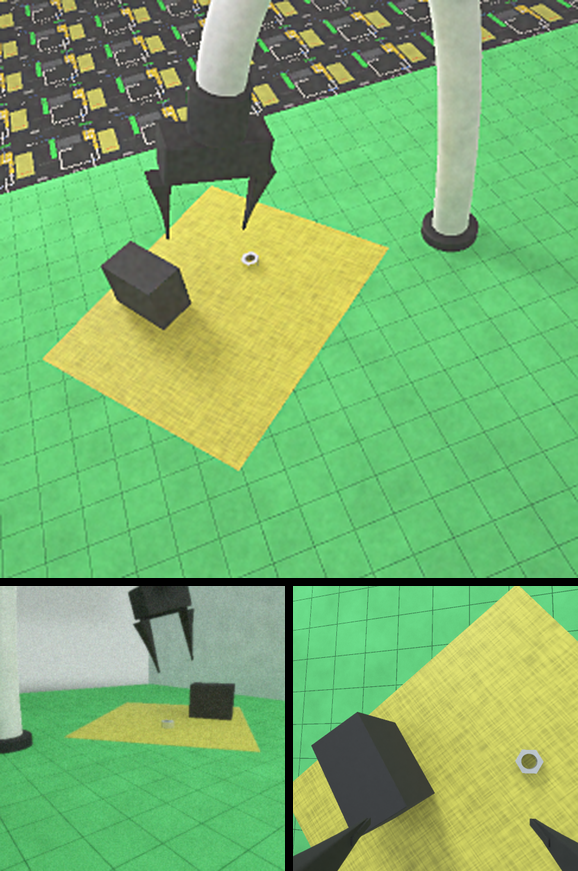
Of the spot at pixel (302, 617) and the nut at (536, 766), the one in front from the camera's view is the nut at (536, 766).
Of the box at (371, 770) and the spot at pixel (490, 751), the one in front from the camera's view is the box at (371, 770).
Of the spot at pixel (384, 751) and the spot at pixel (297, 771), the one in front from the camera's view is the spot at pixel (384, 751).
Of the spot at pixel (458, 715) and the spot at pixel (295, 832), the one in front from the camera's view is the spot at pixel (458, 715).
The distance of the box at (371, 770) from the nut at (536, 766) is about 0.173 m.
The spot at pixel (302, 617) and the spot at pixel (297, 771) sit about 0.242 m from each other.
